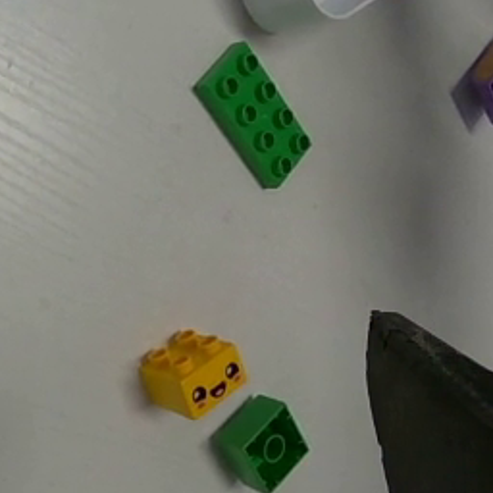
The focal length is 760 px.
End to end, the green lego at x=235, y=91 spans about 6.3 cm.
Side to side, the width of the yellow lego at x=189, y=374 is about 4.3 cm.
The photo places the yellow lego at x=189, y=374 at a depth of 30.9 cm.
